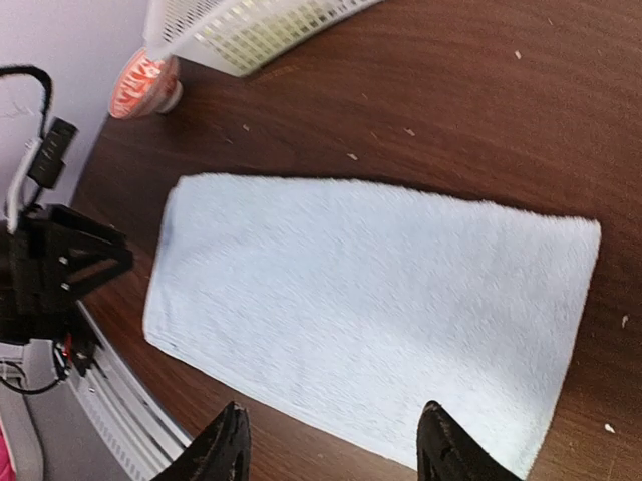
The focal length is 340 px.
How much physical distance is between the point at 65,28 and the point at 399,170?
61.1 centimetres

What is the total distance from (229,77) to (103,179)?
0.841ft

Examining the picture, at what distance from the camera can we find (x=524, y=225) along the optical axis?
0.186m

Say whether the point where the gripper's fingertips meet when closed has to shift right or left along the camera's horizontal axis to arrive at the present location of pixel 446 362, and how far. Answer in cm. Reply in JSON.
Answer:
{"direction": "right", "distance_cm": 7.2}

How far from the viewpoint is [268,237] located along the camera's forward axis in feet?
0.863

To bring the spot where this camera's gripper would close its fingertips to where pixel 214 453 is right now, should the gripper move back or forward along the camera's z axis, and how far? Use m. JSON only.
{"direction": "back", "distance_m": 0.026}

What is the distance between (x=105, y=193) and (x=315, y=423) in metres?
0.415

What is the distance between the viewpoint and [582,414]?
14.6cm

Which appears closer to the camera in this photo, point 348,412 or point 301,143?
point 348,412

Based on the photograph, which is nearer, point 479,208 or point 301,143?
point 479,208

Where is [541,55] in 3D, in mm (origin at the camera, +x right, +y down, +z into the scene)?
(166, -141, 200)

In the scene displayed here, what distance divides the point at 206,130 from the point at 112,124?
264mm

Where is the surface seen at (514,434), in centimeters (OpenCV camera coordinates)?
(11.3, 11.8, 16.0)

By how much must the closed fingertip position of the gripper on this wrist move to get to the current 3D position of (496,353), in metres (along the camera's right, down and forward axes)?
(0.099, 0.014, 0.085)

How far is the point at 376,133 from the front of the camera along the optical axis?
0.810 feet

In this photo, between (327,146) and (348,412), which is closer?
(348,412)

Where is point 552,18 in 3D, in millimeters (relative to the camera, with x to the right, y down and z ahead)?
(189, -184, 199)

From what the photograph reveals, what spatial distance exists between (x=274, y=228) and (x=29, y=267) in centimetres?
19.5

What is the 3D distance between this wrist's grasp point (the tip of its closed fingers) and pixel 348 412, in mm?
132

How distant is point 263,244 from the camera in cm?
26.4

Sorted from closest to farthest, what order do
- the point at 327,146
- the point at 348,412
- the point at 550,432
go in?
the point at 550,432, the point at 348,412, the point at 327,146

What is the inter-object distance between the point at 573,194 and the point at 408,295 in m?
0.127

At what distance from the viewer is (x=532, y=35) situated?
205mm

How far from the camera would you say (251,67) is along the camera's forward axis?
311mm

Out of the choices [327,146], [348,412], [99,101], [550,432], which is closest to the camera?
[550,432]

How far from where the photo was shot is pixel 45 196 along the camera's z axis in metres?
0.454

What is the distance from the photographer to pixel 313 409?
0.717 ft
